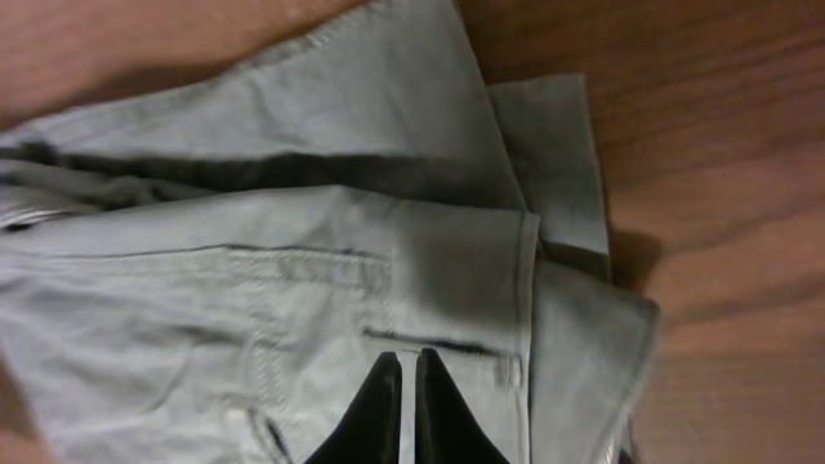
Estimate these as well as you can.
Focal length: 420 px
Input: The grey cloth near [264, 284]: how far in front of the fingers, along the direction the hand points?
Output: about 65 millimetres
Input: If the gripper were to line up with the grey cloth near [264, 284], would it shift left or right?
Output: left
